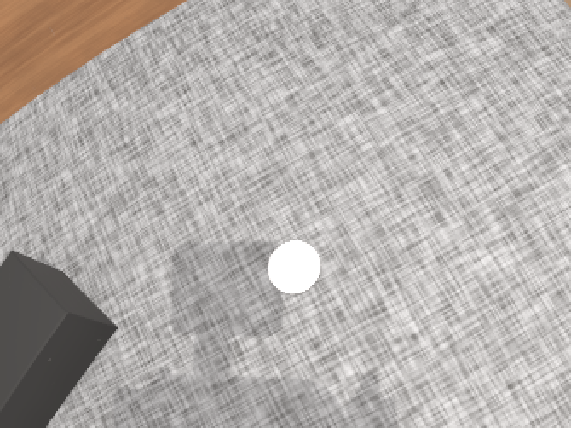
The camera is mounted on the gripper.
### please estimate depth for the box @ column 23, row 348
Depth: 22.2 cm.

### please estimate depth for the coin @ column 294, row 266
Depth: 24.9 cm.

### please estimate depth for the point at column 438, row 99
Depth: 26.2 cm.

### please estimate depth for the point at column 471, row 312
Depth: 22.8 cm.

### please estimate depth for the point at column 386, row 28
Depth: 28.1 cm.

